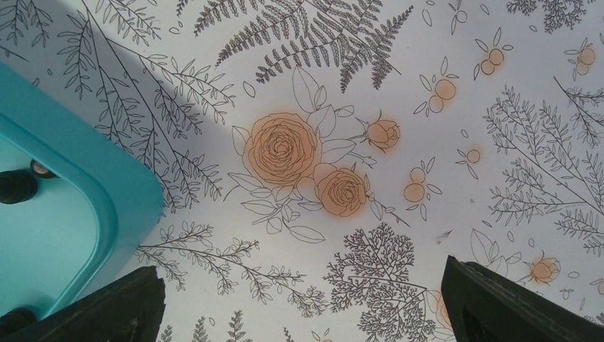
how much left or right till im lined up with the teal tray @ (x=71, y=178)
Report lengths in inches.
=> left: 3.1
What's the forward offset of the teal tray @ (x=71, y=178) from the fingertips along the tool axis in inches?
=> 0.6
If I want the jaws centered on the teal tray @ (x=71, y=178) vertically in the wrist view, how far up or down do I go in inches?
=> up: 1.1
